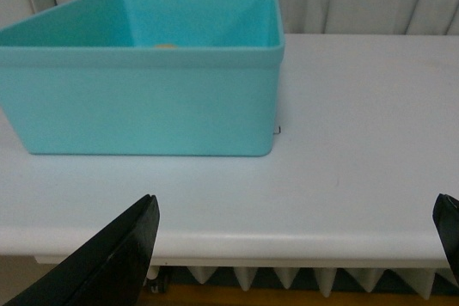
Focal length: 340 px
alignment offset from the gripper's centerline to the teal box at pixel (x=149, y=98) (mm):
left by 103; down by 57
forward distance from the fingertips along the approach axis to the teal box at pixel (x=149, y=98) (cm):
19
